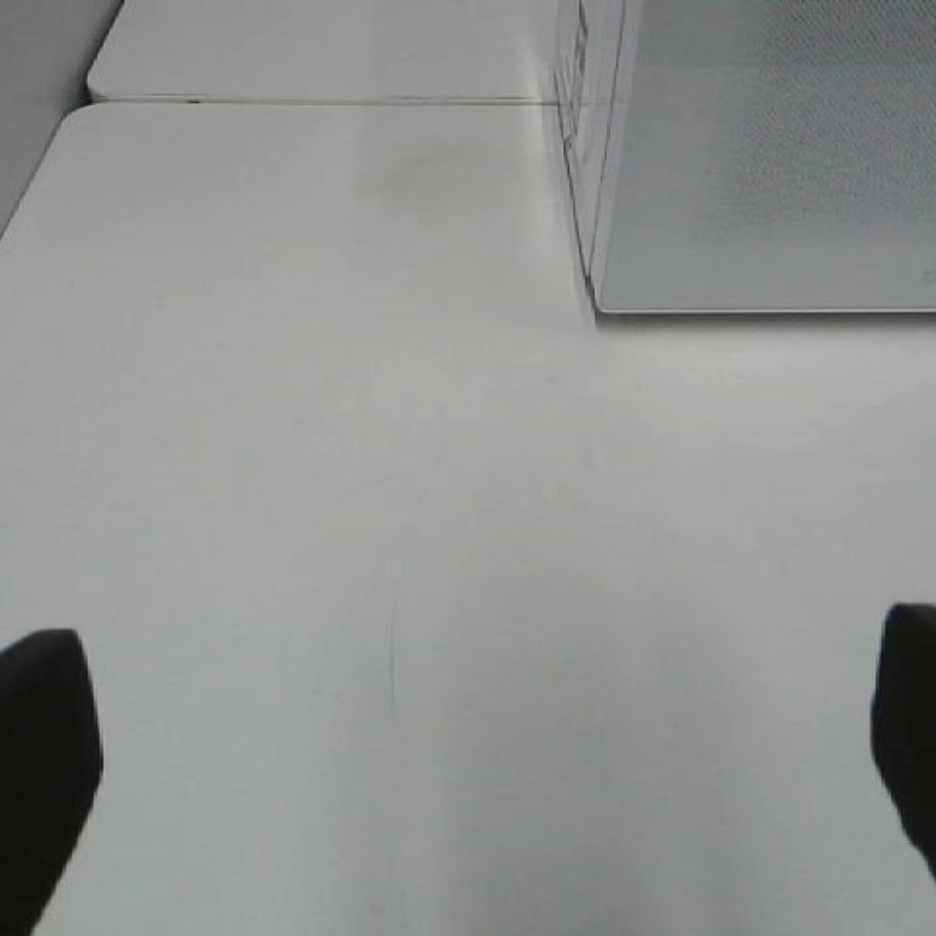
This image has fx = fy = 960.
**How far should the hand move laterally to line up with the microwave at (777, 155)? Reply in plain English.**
My estimate is 14.8 cm right.

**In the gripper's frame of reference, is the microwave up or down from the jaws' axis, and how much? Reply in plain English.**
Move 2.9 cm up.

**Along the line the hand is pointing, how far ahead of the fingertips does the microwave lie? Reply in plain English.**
That'd be 37.2 cm.

